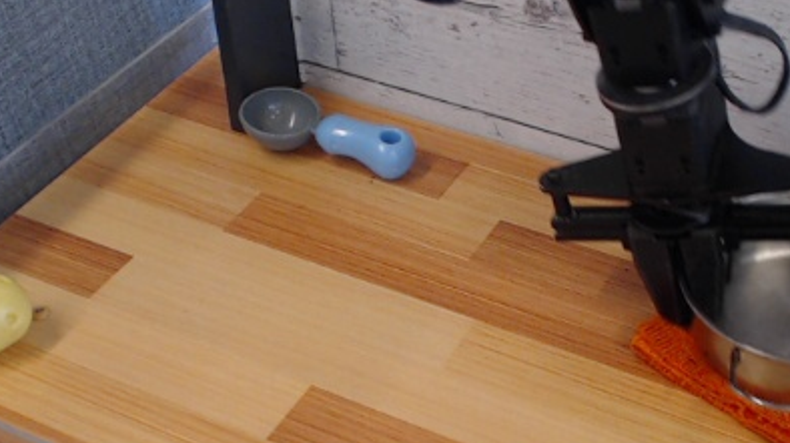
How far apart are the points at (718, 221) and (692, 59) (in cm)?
6.5
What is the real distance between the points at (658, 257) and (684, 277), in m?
0.036
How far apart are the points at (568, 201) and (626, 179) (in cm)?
2.8
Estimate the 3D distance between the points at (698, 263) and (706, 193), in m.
0.032
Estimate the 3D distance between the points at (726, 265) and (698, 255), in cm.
1.1
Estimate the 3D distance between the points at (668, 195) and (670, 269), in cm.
4.0
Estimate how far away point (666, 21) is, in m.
0.380
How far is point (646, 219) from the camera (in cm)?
45.1
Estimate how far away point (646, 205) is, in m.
0.451
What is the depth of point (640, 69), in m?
0.397
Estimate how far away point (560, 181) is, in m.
0.455
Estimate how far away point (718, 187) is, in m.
0.431
